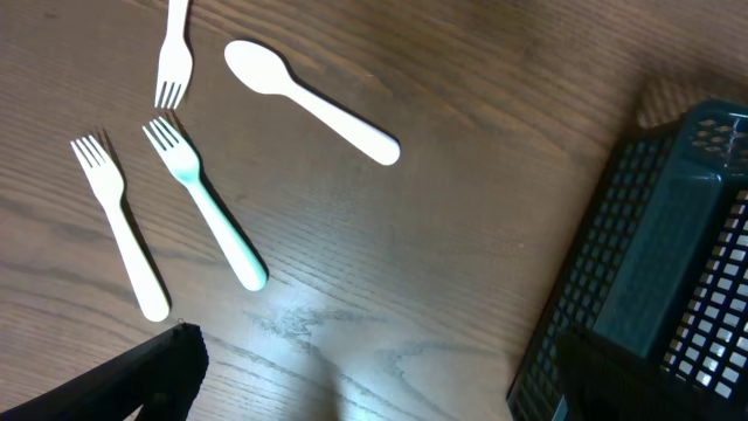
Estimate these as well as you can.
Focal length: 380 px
For the white fork at (99,168), the stationary target, which direction must the large white spoon at (255,63) be moved horizontally in the image? Answer: left
On screen, relative to the dark green basket at (650,287), is the white fork at (99,168) up or down? Answer: up
Imagine someone sliding the white fork at (99,168) over to the dark green basket at (650,287). Right or left, in the image? Answer: right
